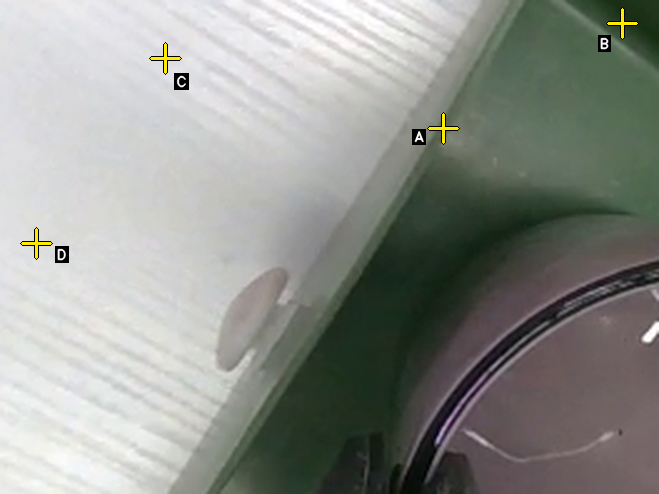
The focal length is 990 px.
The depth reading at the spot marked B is 20.4 centimetres.
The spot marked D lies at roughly 21.6 centimetres from the camera.
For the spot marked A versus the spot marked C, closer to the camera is the spot marked A.
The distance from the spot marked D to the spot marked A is 10.3 centimetres.
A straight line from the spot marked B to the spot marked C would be 9.5 centimetres long.
